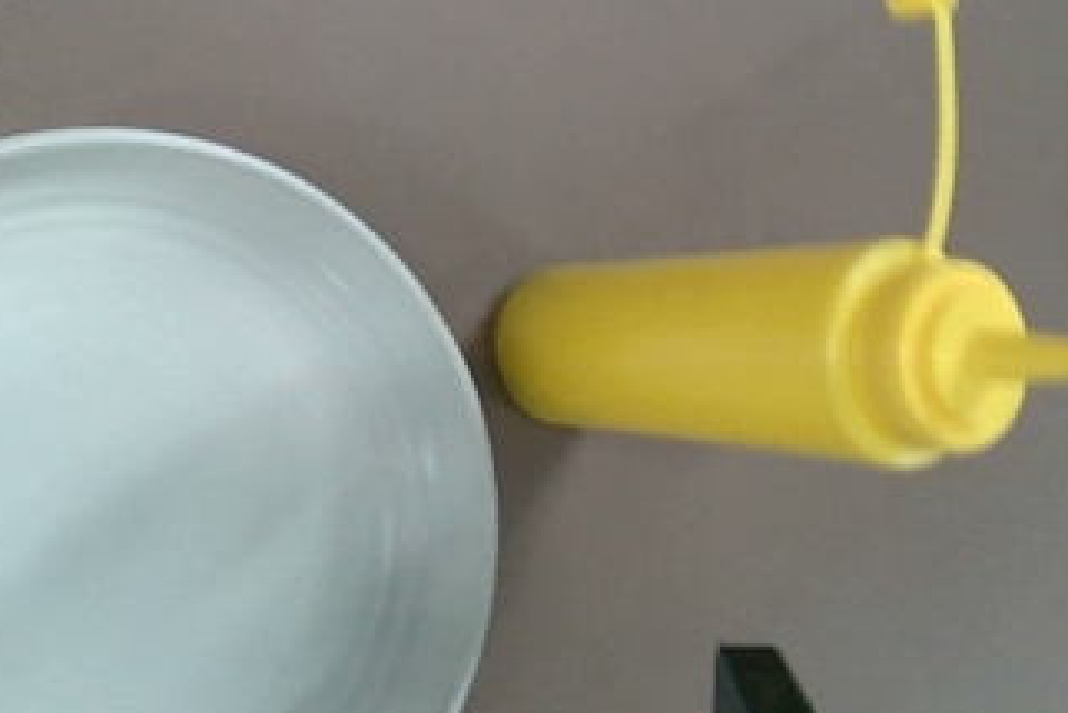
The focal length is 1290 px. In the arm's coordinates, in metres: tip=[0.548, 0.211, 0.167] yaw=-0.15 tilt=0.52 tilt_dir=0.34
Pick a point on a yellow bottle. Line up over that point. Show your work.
Yellow bottle: at (880, 353)
Where the gripper would land: (74, 535)
Gap right in the image ≈ 0.131 m
Gap up in the image ≈ 0.041 m
Image right, in the arm's axes = (cos(yaw), sin(yaw)) = (cos(-0.15), sin(-0.15)) = (0.989, -0.149)
Image up, in the arm's axes = (-sin(yaw), cos(yaw)) = (0.149, 0.989)
Move = gap right * image right + gap up * image up = 0.131 * (0.989, -0.149) + 0.041 * (0.149, 0.989) = (0.136, 0.021) m
New position = tip + move = (0.548, 0.211) + (0.136, 0.021) = (0.684, 0.232) m
Distance to move = sqrt(0.136^2 + 0.021^2) = 0.138 m
Lined up before moving (within 0.02 m)? 0.138 >= 0.02, so no
